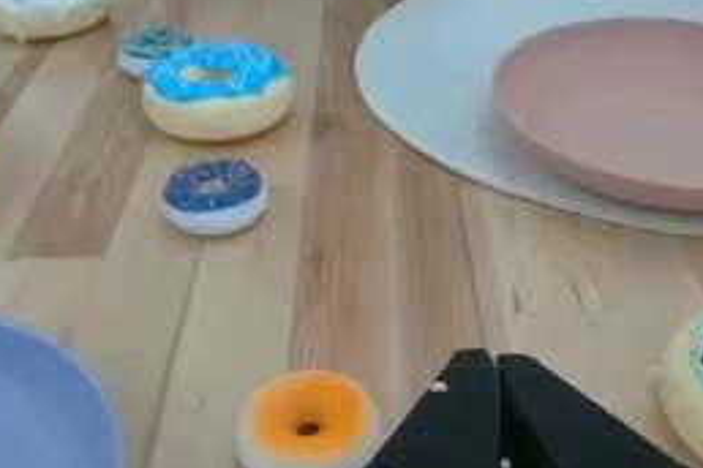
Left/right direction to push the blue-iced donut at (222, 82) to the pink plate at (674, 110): right.
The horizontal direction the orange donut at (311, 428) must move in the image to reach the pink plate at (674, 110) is right.
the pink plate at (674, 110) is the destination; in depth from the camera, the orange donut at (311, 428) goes farther
